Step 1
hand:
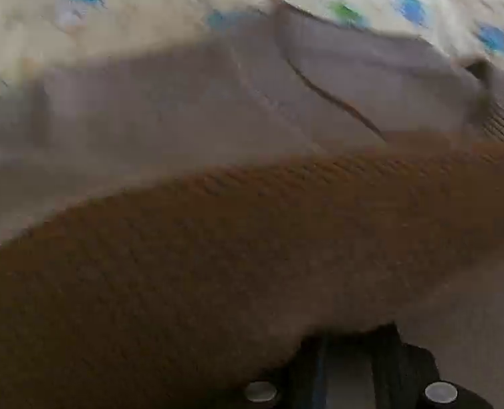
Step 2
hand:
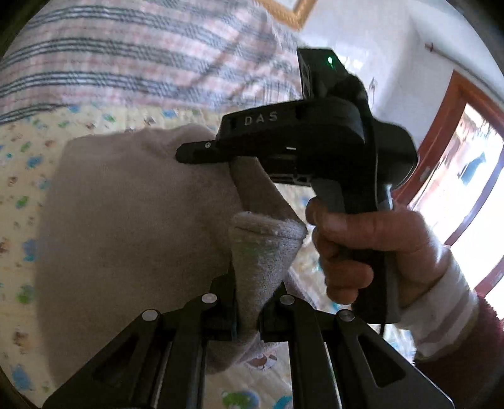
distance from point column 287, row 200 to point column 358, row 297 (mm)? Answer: Estimated: 228 millimeters.
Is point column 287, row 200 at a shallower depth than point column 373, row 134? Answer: no
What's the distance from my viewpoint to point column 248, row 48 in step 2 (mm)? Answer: About 385 millimeters.
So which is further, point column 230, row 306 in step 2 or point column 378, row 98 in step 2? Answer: Point column 378, row 98 in step 2 lies farther out.
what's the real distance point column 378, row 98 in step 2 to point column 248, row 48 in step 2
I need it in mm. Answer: Roughly 1334 millimeters.
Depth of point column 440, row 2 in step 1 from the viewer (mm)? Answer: Close to 266 millimeters.
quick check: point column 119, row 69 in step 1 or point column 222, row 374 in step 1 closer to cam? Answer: That's point column 222, row 374 in step 1.
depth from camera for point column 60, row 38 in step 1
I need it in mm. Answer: About 186 millimeters.
